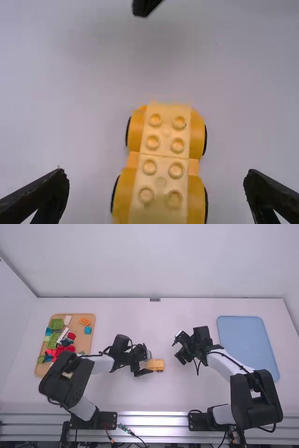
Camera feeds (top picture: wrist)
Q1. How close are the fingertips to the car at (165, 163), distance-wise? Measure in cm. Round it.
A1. 2 cm

